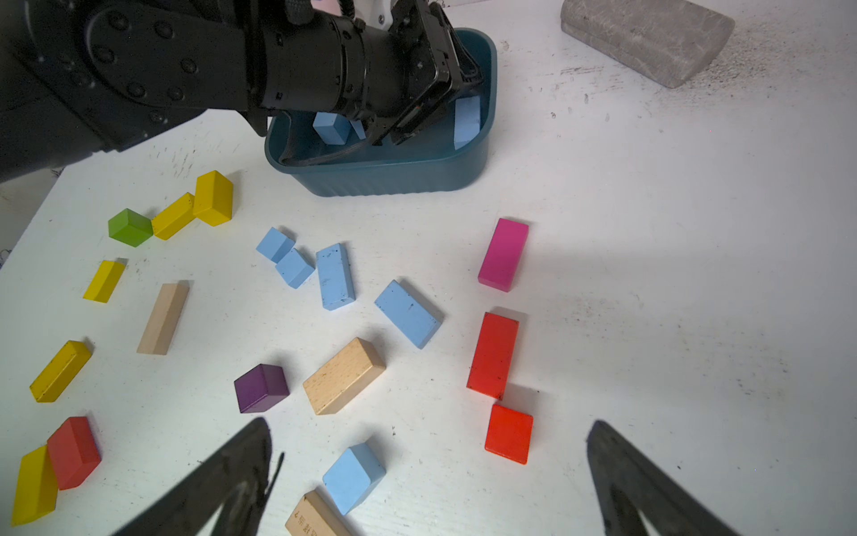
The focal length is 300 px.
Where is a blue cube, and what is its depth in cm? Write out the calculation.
Location: (354, 477)
Edges: (335, 462), (369, 493)
Span in the image = √((369 − 335)² + (493 − 462)²) = 46 px
Actual span ≈ 3.3 cm
Depth = focal length × actual span / span in the image = 300 × 3.3 / 46 = 21.5 cm
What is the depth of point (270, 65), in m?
0.168
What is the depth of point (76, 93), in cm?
12.8
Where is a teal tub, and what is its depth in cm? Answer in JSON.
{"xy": [384, 178], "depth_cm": 30.7}
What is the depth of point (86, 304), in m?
0.394
